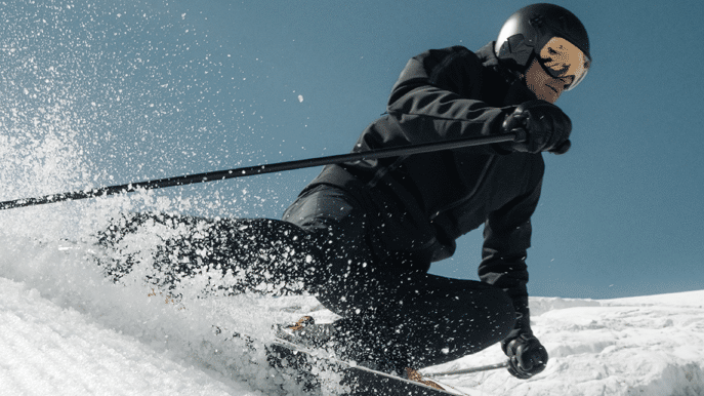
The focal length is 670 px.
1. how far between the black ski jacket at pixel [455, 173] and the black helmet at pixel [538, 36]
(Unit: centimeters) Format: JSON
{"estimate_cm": 46.1}
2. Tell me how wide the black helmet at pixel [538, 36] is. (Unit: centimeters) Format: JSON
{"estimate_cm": 19.9}
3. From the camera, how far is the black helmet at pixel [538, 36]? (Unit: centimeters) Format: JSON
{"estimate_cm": 177.1}
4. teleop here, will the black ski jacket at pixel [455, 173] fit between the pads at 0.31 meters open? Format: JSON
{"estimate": false}
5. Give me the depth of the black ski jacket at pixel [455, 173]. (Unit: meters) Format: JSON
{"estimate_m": 1.636}
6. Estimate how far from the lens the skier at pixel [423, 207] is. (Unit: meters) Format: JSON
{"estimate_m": 1.618}
